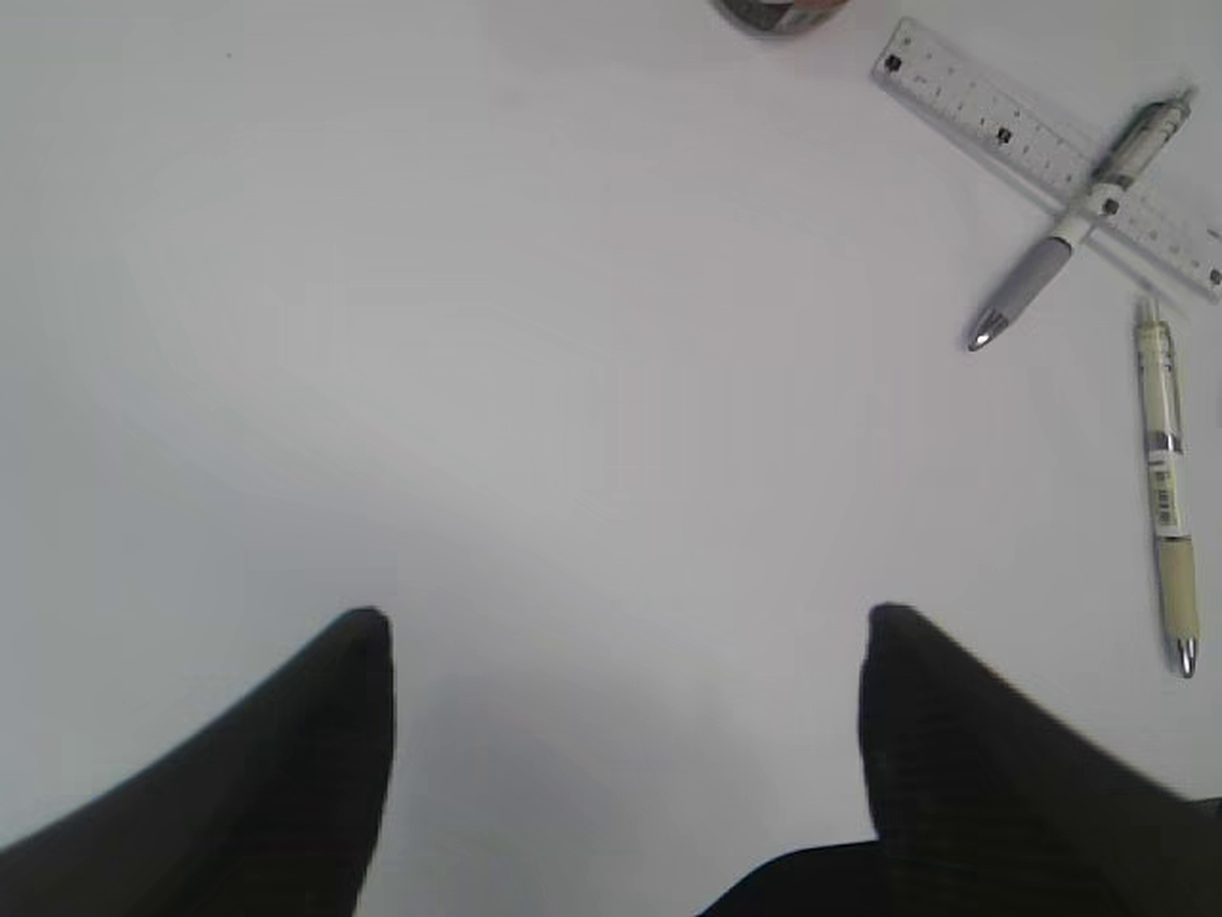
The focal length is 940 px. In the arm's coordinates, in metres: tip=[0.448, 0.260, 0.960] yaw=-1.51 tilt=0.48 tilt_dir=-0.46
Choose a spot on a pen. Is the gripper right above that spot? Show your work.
Pen: at (1156, 352)
Spot straight below the gripper: (475, 551)
Offset right in the image ≈ 0.254 m
Offset up in the image ≈ 0.073 m
Image right, in the arm's axes = (cos(yaw), sin(yaw)) = (cos(-1.51), sin(-1.51)) = (0.061, -0.998)
Image up, in the arm's axes = (-sin(yaw), cos(yaw)) = (0.998, 0.061)
Move = offset right * image right + offset up * image up = 0.254 * (0.061, -0.998) + 0.073 * (0.998, 0.061) = (0.088, -0.249) m
Goal = tip + move = (0.448, 0.260) + (0.088, -0.249) = (0.536, 0.011) m
Length of the move = sqrt(0.088^2 + (-0.249)^2) = 0.264 m
Lined up (within 0.02 m)? 0.264 >= 0.02, so no
